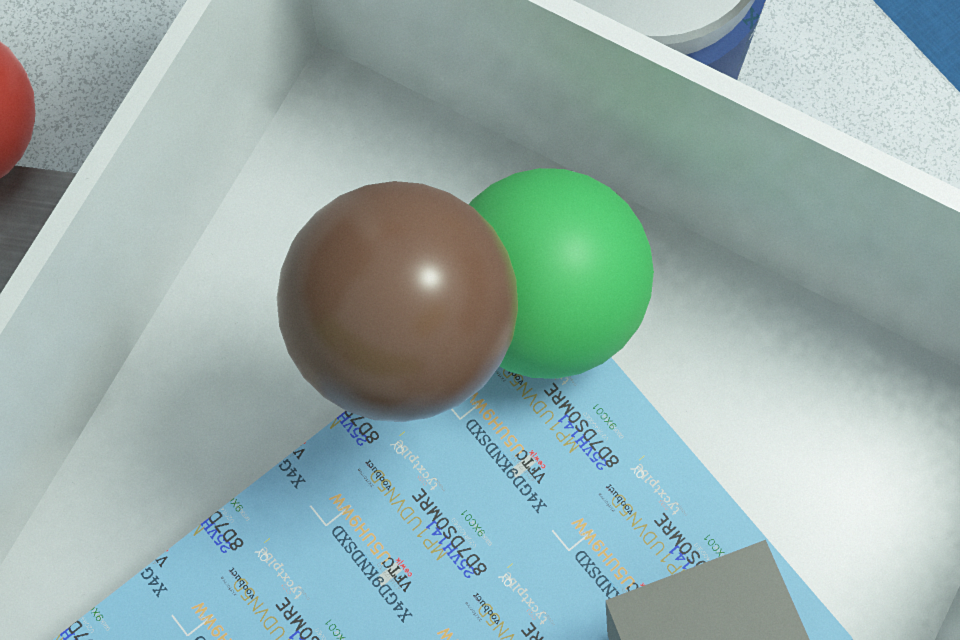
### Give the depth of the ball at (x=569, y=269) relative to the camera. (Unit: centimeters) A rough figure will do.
53 cm

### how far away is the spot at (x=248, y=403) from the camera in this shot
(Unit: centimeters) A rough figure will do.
61 cm

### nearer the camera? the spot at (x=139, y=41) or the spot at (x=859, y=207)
the spot at (x=859, y=207)

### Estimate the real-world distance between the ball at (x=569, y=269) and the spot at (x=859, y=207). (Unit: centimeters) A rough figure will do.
9 cm

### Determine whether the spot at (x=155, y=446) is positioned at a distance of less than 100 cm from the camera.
yes

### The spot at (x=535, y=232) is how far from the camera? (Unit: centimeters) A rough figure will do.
53 cm

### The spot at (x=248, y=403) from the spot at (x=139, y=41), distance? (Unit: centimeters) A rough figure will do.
14 cm

